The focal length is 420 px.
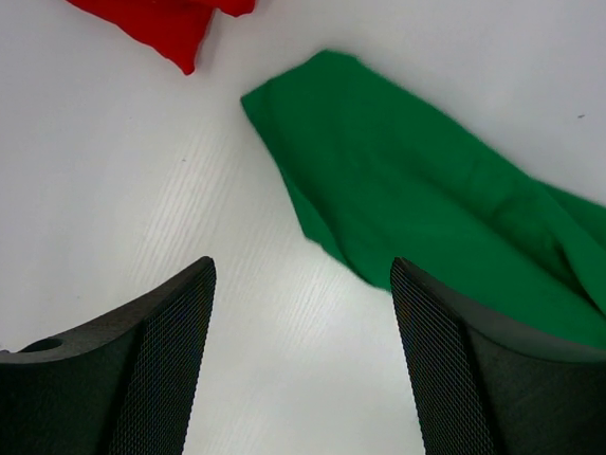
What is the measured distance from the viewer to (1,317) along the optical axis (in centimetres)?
38.3

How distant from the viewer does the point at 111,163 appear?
13.55 inches

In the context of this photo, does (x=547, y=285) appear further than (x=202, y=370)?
No

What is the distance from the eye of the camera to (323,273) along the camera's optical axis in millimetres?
347

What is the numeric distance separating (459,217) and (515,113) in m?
0.089

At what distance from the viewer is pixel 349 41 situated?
308mm

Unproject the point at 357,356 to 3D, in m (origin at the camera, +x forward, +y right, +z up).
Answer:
(0.359, 0.047, -0.111)

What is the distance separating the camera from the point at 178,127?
0.333m

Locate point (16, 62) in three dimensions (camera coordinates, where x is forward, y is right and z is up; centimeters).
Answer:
(33.4, -23.2, 13.3)

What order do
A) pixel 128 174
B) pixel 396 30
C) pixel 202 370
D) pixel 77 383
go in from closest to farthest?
pixel 77 383, pixel 396 30, pixel 128 174, pixel 202 370

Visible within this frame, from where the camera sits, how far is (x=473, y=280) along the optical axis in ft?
1.070

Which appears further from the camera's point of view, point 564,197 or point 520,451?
point 564,197

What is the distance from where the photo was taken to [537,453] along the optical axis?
0.063 m

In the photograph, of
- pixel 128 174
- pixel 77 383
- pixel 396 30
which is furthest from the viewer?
pixel 128 174

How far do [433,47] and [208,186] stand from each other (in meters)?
0.204

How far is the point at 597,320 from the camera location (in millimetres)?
319

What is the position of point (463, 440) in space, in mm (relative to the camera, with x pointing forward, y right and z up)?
(86, 33, -44)

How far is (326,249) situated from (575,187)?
200 mm

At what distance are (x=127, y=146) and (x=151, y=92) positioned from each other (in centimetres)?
4.8

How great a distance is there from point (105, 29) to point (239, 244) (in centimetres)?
20.0

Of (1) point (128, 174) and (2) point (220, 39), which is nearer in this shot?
(2) point (220, 39)

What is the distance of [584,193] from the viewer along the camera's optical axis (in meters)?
0.314

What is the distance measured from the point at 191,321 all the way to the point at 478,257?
0.259 meters
